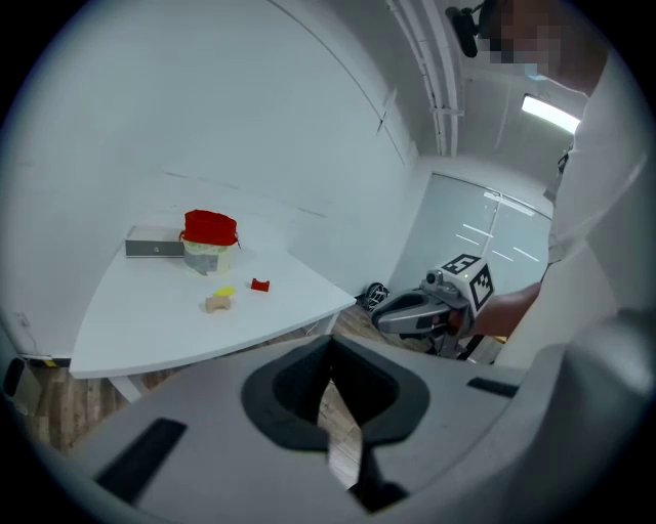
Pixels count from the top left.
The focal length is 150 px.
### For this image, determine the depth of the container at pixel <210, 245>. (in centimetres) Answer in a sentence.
The camera is separated from the container at pixel <210, 245> by 41.4 cm.

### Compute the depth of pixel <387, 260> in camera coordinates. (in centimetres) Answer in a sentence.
Pixel <387, 260> sits 238.8 cm from the camera.

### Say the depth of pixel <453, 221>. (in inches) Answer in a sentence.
The camera is separated from pixel <453, 221> by 68.6 in.

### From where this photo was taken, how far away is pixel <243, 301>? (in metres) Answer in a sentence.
Measured from the camera, pixel <243, 301> is 0.410 m away.

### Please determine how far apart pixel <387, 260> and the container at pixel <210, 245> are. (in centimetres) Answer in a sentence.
The segment joining pixel <387, 260> and the container at pixel <210, 245> has a length of 235.9 cm.

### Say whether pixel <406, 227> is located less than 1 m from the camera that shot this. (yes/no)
No.

